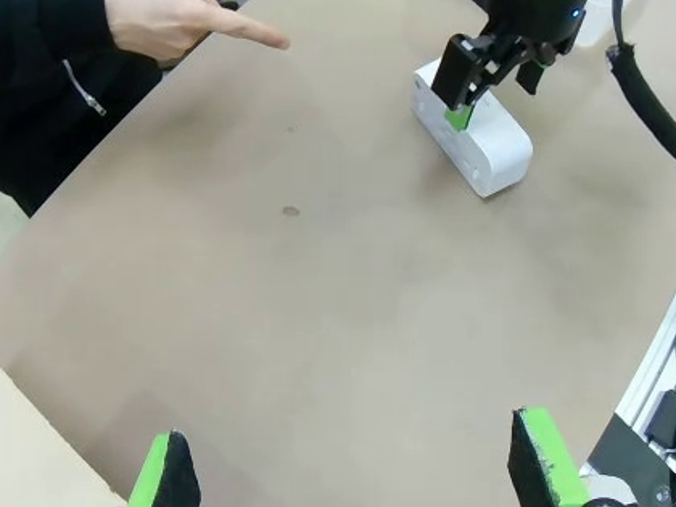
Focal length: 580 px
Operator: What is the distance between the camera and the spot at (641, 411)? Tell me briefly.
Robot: Estimated at 59.1 cm.
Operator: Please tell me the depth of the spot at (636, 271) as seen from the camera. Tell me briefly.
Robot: 51.5 cm or so.
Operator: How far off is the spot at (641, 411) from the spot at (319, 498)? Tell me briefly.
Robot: Somewhere around 39.0 cm.
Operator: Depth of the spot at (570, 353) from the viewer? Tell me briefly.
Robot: The spot at (570, 353) sits about 49.0 cm away.
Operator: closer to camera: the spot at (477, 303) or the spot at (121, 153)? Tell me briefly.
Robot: The nearer one is the spot at (477, 303).
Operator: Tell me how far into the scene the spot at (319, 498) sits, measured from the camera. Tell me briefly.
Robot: The camera is 45.8 cm from the spot at (319, 498).
